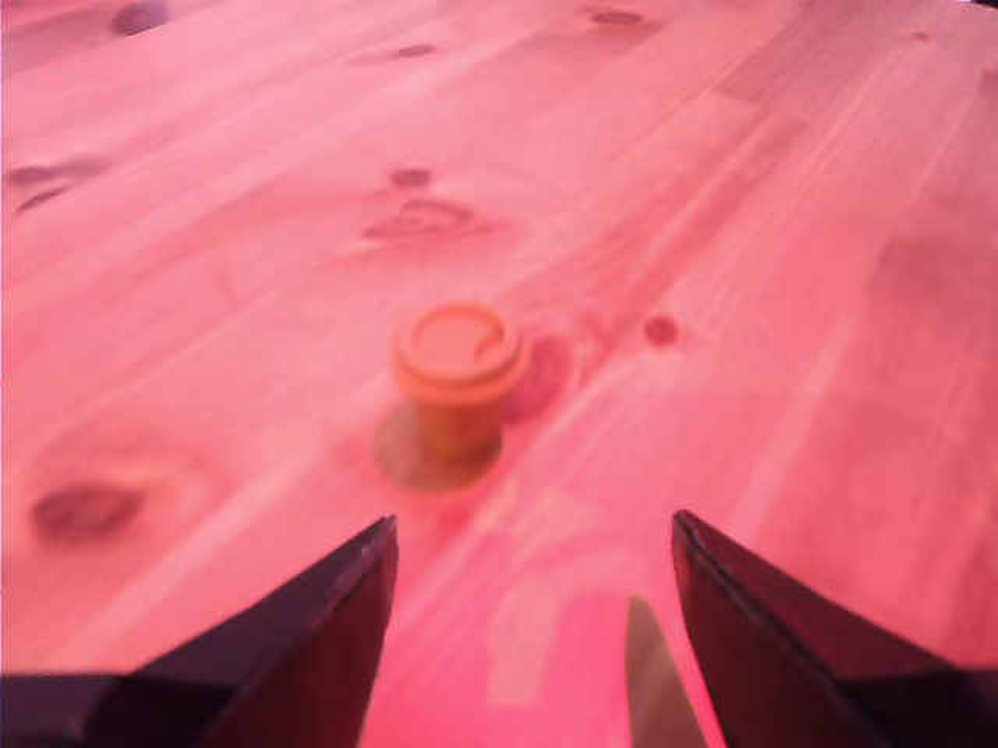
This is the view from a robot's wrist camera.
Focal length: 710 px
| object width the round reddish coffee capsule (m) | 0.025 |
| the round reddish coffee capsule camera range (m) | 0.148 |
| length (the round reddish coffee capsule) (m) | 0.037 |
